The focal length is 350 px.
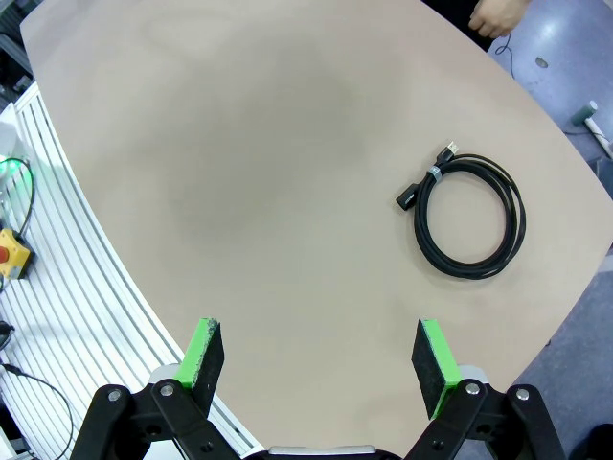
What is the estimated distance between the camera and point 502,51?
4.708 ft

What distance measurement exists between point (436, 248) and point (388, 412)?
19.8 centimetres

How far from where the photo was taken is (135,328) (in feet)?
1.740

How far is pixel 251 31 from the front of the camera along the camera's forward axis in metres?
0.456

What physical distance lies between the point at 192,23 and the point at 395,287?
0.501m

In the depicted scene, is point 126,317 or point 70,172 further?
point 70,172

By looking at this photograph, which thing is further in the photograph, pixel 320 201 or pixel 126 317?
pixel 126 317

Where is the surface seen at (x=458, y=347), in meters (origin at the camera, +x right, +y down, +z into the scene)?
(0.178, 0.131, 0.367)

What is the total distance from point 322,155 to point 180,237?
0.200 m

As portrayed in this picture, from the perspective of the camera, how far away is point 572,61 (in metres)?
1.413

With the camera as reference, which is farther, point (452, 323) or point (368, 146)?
point (368, 146)

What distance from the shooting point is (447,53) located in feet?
1.429

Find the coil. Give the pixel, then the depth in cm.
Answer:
[469,215], 39.4 cm

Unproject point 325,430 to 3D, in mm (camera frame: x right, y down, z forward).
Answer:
(21, 225, 357)

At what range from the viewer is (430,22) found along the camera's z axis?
1.467 feet

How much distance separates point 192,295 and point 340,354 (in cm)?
18.5

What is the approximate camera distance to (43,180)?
59.3 centimetres

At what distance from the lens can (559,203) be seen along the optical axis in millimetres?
391
